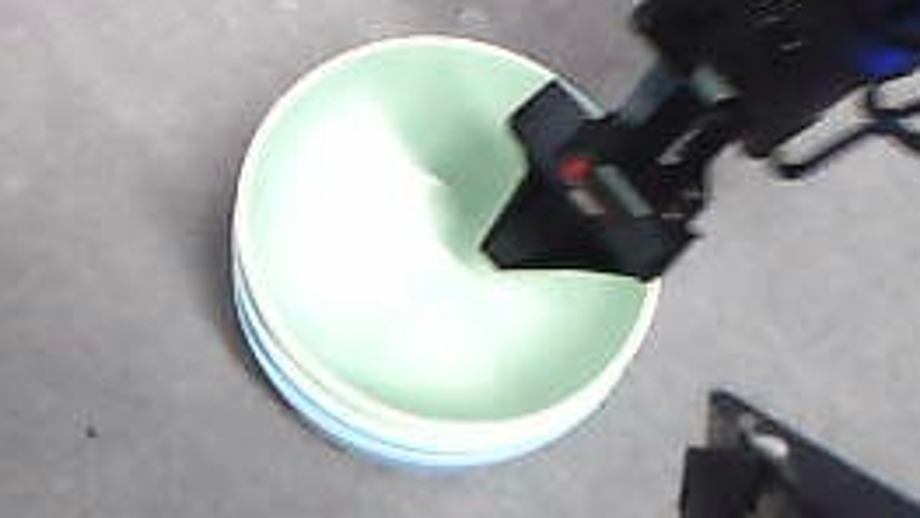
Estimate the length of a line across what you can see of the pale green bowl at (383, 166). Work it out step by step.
Physical size ≈ 15.4 cm
Opposite edges: (337, 57), (525, 445)
Size in pixels = √((525 − 337)² + (445 − 57)²) = 431 px
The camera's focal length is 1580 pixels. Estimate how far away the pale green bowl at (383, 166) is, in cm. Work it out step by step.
Depth = focal length × physical size ÷ size in pixels = 1580 × 15.4 ÷ 431 = 56.5 cm
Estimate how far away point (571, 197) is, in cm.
48.8
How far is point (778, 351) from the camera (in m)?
0.58
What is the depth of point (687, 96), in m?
0.45
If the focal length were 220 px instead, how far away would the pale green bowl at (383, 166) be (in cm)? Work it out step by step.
Depth = focal length × physical size ÷ size in pixels = 220 × 15.4 ÷ 431 = 7.9 cm
